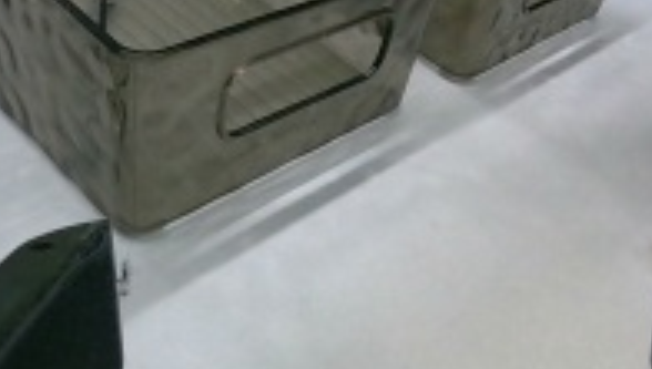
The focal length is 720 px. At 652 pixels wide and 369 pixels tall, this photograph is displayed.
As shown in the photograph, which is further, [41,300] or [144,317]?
[144,317]

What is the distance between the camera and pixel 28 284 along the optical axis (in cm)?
7.8

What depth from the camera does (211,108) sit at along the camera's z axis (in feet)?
0.757

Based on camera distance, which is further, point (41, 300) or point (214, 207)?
point (214, 207)

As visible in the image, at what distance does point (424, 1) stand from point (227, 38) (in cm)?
10.4

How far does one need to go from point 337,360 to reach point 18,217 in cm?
11.9

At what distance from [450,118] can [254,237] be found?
0.125 meters

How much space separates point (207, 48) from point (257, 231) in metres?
0.078

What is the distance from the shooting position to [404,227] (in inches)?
10.98

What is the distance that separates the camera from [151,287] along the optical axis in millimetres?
235

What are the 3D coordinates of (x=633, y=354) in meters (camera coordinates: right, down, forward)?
(0.110, 0.061, 0.254)

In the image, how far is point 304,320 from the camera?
237 millimetres

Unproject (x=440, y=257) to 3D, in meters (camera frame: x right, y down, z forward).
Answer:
(0.043, 0.028, 0.271)

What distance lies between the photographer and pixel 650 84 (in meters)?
0.401

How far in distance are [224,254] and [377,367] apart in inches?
2.61

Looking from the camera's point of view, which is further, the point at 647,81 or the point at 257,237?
the point at 647,81

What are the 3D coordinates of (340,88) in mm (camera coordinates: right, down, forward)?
(6, -38, 284)

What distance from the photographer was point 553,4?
38.1cm

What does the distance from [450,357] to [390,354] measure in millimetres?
21

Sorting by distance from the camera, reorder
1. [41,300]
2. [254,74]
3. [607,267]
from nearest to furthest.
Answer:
[41,300] → [607,267] → [254,74]

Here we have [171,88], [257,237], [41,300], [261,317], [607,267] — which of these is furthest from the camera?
[607,267]

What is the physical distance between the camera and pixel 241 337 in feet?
0.748

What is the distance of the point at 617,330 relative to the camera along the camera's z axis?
0.856 feet
